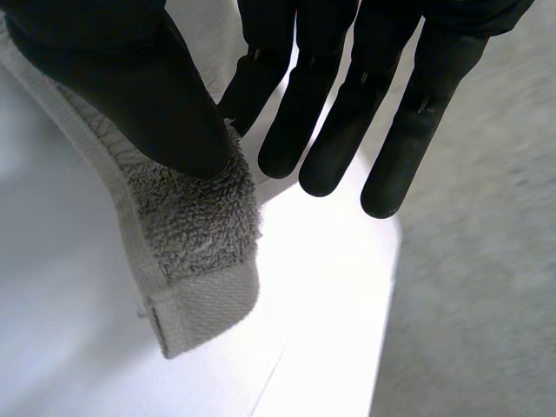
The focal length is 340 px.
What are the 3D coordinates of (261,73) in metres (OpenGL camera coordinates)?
(-0.005, 0.050, -0.129)

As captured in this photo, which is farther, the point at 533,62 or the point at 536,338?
the point at 536,338

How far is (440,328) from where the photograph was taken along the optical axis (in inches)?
28.50

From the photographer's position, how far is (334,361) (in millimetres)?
322

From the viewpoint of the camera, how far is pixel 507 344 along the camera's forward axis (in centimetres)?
67.3

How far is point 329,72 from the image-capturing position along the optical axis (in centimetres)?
13.2

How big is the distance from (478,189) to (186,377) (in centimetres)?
57.2

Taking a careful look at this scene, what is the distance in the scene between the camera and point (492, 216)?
593 millimetres

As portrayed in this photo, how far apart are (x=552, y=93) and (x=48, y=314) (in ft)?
2.121

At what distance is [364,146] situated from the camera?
633 mm

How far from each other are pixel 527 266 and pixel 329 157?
649mm

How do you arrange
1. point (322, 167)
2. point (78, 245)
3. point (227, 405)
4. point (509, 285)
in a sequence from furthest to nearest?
point (509, 285), point (227, 405), point (78, 245), point (322, 167)

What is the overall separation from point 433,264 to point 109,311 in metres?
0.641

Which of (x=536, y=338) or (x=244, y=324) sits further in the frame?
(x=536, y=338)

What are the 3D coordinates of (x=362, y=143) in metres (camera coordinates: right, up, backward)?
(0.162, 0.114, -0.633)

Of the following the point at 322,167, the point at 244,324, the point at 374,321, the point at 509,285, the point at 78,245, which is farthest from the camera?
the point at 509,285

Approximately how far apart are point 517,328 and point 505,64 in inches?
19.22

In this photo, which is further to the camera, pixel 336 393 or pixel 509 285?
pixel 509 285

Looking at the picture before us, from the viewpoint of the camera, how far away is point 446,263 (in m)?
0.662

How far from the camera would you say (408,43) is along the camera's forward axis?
0.537 metres

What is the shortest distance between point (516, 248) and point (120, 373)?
2.165 ft

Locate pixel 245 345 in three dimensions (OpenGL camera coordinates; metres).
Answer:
(-0.021, -0.099, -0.242)

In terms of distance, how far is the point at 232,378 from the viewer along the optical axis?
22.2 cm
